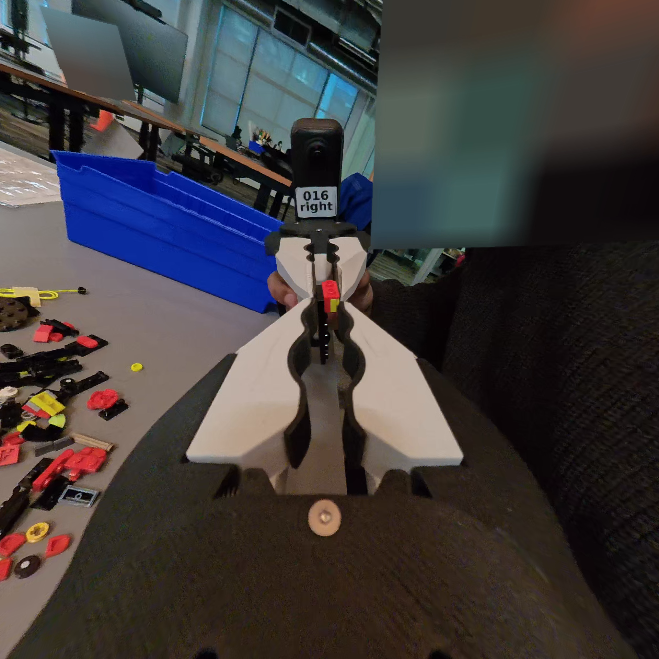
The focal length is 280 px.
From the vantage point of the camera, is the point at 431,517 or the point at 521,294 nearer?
the point at 431,517

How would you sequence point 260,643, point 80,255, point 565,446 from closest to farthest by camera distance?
point 260,643 → point 565,446 → point 80,255

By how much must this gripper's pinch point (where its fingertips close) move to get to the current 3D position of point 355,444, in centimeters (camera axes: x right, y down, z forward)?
(0.7, 4.5, -8.0)

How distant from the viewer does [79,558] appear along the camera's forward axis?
1.94 inches

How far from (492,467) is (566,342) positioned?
17.9 cm

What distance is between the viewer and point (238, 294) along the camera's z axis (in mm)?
400

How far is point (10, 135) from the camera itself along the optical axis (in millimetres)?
2603

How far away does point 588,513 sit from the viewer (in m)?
0.149

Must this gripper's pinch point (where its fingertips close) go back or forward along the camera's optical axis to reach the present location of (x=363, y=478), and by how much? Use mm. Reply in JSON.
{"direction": "forward", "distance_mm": 94}

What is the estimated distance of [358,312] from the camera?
0.397 ft

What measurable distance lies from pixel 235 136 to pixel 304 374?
377.9cm

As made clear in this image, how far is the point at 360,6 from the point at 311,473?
5.376 metres

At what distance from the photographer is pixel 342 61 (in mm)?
4579

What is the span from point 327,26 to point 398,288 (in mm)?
5460

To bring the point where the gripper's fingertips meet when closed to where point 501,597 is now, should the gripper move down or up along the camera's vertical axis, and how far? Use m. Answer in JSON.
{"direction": "down", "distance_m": 0.055}

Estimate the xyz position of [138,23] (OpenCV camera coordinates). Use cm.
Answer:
(-274.5, -439.2, 397.3)

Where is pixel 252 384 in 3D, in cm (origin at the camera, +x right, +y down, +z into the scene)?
(-2.3, 1.7, 8.3)

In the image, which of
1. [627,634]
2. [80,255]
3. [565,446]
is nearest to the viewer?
[627,634]

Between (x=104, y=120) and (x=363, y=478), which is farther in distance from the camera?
(x=104, y=120)

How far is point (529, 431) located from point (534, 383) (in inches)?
1.37

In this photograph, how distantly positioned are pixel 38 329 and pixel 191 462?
0.264 m

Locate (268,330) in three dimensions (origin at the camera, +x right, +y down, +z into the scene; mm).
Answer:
(-24, 0, 107)

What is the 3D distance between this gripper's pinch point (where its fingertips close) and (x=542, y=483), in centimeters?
17.6

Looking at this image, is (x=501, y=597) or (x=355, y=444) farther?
(x=355, y=444)

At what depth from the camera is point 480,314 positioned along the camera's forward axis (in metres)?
0.270

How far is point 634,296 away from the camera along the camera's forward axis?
0.529 feet

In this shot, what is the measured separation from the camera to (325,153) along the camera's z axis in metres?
0.238
